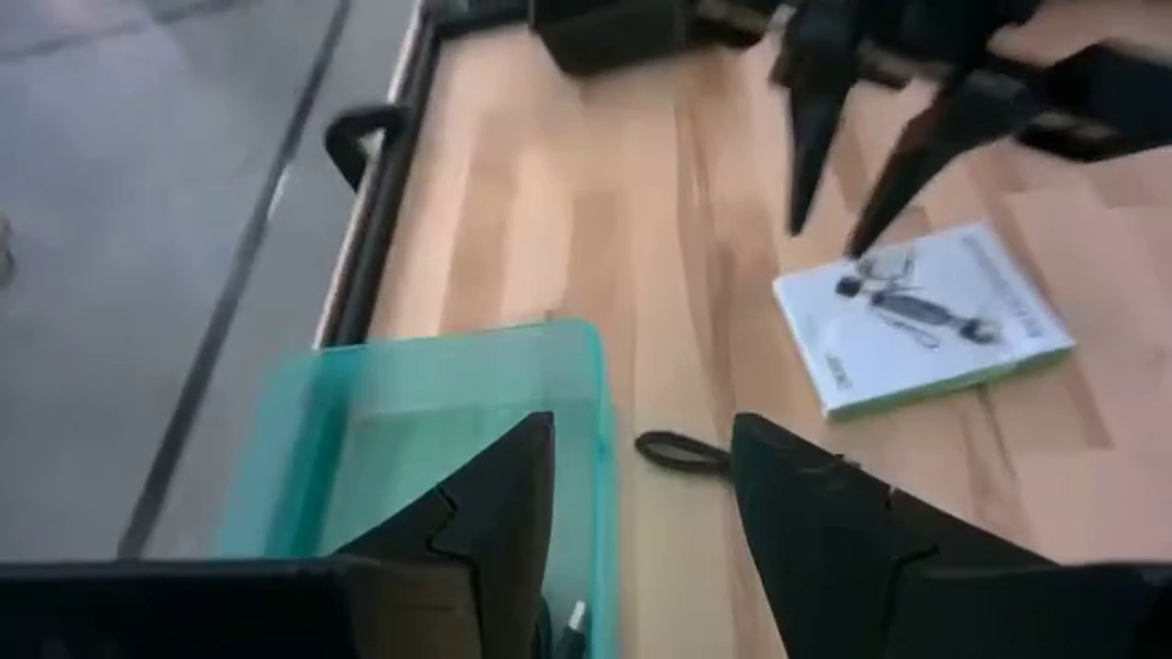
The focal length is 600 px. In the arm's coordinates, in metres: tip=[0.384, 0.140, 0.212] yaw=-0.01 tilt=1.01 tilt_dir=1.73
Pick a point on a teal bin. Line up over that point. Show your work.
Teal bin: at (385, 410)
Spot straight below the gripper: (734, 630)
Gap right in the image ≈ -0.184 m
Gap up in the image ≈ 0.124 m
Image right, in the arm's axes = (cos(yaw), sin(yaw)) = (cos(-0.01), sin(-0.01)) = (1.000, -0.010)
Image up, in the arm's axes = (-sin(yaw), cos(yaw)) = (0.010, 1.000)
Move = gap right × image right + gap up × image up = -0.184 × (1.000, -0.010) + 0.124 × (0.010, 1.000) = (-0.183, 0.126) m
New position = tip + move = (0.384, 0.140) + (-0.183, 0.126) = (0.201, 0.266) m
Distance to move = √((-0.183)² + 0.126²) = 0.222 m
Lined up already (within 0.02 m)? 0.222 ≥ 0.02, so no
